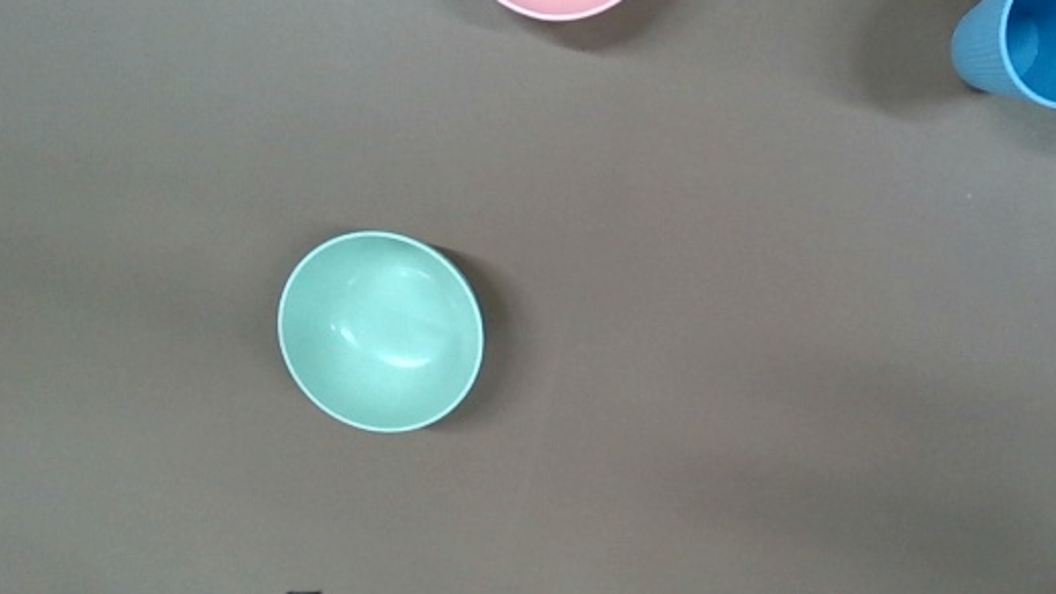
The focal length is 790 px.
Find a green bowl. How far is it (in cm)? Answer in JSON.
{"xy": [378, 319], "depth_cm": 56.1}
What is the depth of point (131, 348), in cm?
57.9
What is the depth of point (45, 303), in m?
0.572
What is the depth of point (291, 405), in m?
0.586
